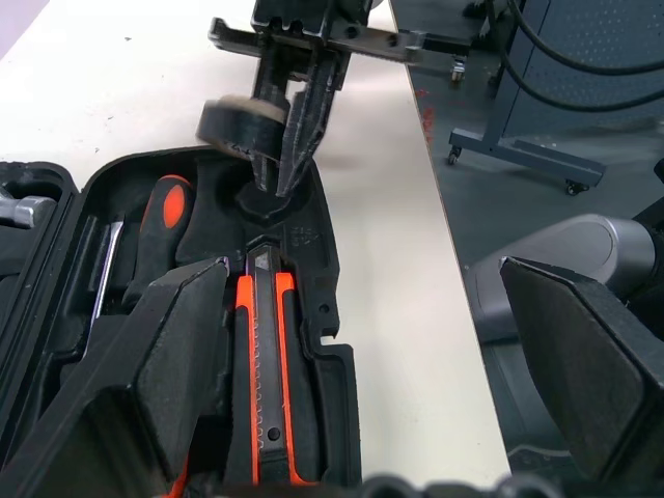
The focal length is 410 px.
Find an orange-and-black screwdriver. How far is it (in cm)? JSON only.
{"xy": [161, 223], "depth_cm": 22.2}
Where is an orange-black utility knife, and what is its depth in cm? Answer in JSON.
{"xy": [265, 383], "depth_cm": 17.2}
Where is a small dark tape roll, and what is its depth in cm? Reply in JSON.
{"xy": [236, 122], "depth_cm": 19.9}
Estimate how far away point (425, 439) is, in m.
0.177
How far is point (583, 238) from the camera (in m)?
0.379
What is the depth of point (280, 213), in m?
0.233
